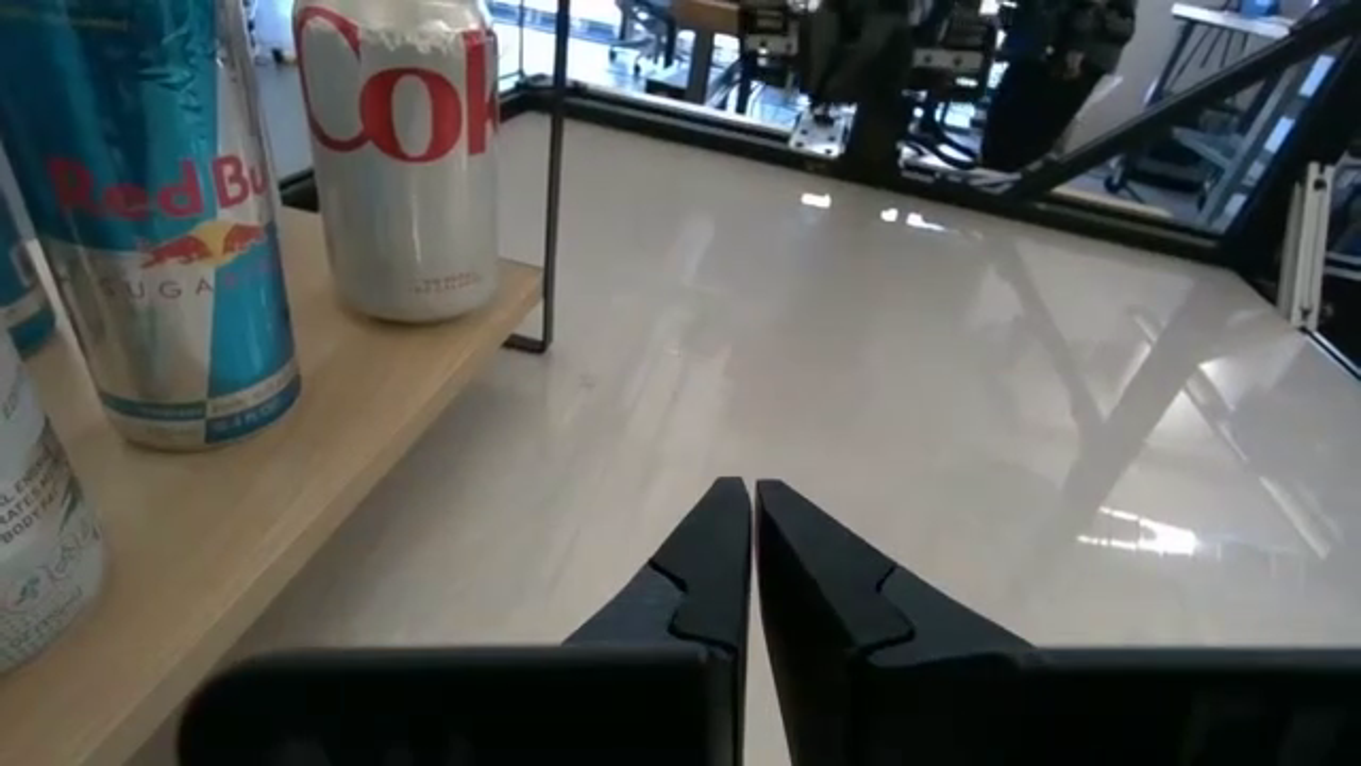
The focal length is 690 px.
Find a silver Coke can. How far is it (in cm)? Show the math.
Location: (407, 158)
Edge pixels: (313, 162), (493, 160)
Size in pixels = √((493 - 313)² + (162 - 160)²) = 180 px
True size ≈ 6.1 cm
Depth = focal length · true size / size in pixels = 690 · 6.1 / 180 = 23.4 cm
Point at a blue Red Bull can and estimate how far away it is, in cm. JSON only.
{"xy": [181, 237], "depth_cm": 17.1}
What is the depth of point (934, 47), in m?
0.467
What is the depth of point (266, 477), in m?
0.194
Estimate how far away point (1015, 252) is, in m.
0.594
